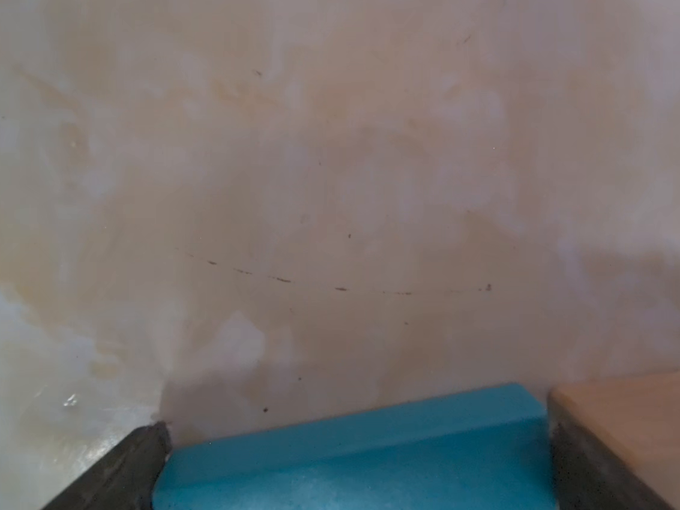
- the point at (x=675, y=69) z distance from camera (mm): 95
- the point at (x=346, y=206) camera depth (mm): 96
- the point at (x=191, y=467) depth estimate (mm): 94
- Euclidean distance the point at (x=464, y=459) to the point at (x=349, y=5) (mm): 99
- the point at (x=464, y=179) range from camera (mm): 96
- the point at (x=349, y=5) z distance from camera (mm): 89
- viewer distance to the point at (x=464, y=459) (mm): 91
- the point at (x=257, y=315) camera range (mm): 98
